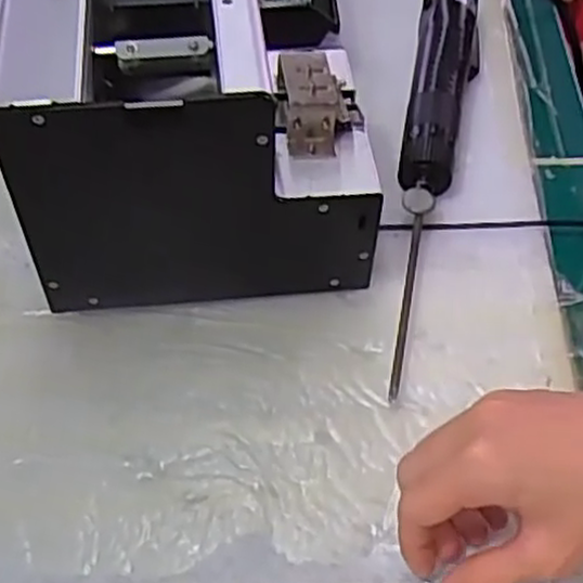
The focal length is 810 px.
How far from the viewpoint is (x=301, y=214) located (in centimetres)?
41.4

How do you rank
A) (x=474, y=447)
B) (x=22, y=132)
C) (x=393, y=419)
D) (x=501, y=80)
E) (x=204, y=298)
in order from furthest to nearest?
(x=501, y=80)
(x=204, y=298)
(x=393, y=419)
(x=22, y=132)
(x=474, y=447)

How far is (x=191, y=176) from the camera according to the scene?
0.384 metres

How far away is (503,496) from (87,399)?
0.223 m

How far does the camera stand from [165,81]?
44.7 centimetres

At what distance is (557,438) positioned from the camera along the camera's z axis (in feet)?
1.014

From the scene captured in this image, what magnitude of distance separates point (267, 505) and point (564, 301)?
0.211 meters

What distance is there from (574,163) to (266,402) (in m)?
0.274

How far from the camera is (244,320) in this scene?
1.478 ft

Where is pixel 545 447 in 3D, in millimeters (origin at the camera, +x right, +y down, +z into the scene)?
(97, 60, 307)

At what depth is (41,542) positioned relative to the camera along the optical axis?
1.219 feet

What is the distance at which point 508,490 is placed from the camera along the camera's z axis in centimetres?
30.3

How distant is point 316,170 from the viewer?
418mm

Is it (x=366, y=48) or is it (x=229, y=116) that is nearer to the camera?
(x=229, y=116)

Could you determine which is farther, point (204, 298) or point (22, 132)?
point (204, 298)

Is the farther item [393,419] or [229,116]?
[393,419]

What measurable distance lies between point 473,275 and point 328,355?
0.328ft

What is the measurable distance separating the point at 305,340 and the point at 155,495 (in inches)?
4.64

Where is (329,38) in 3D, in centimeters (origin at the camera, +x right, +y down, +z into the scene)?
(2.6, -16.9, 55.3)

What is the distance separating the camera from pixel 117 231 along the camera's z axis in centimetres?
40.6

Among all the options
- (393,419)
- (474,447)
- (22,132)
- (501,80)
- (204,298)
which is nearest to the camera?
(474,447)

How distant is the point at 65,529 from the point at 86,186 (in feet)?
0.532

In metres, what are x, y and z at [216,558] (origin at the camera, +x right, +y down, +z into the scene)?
(-0.035, 0.124, 0.366)
